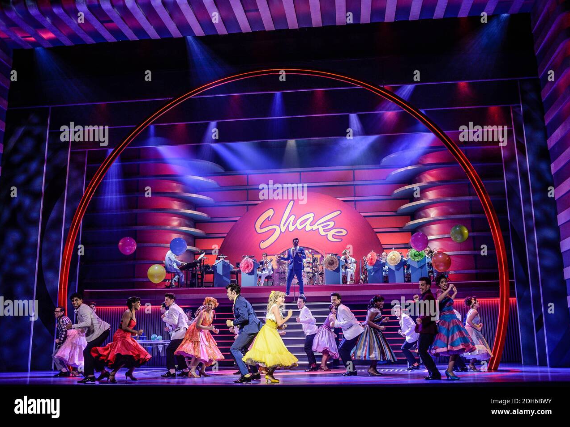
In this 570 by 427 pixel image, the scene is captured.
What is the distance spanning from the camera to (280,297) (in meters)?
7.52

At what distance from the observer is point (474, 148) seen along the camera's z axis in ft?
47.5

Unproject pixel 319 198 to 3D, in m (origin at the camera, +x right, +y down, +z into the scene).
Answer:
(1.16, -0.51, 17.11)

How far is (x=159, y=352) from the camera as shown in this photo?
14.1 metres

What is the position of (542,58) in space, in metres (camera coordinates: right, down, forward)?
(5.30, -3.19, 10.44)

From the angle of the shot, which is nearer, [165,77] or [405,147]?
[165,77]

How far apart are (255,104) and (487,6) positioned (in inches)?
212

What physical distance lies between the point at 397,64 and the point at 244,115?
368 cm

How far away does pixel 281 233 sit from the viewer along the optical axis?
55.6 ft

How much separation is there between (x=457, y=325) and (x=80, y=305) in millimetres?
5971

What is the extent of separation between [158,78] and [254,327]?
22.5 feet

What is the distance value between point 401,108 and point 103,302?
9.91 meters

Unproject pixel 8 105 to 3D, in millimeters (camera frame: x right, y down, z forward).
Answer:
(-6498, -2538, 11896)

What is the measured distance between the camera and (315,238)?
16.9 meters

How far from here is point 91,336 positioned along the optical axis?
27.0 ft

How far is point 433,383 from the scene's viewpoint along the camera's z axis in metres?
6.45

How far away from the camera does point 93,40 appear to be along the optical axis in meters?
11.6

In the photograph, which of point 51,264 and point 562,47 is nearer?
point 562,47

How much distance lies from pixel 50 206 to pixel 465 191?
11710 mm

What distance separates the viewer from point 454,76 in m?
11.0
